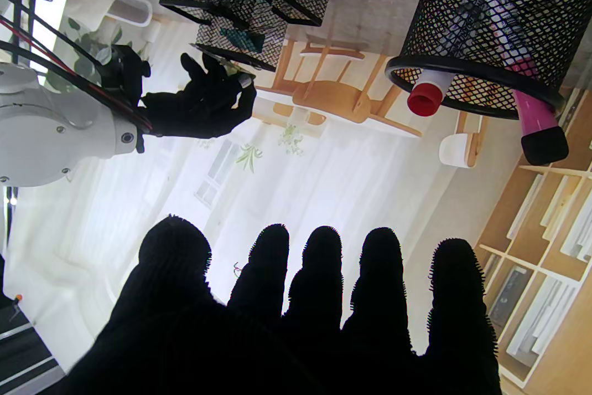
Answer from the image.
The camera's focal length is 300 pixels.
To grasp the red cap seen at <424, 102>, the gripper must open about 0.5 inches.
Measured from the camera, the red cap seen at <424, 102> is 5.4 inches away.
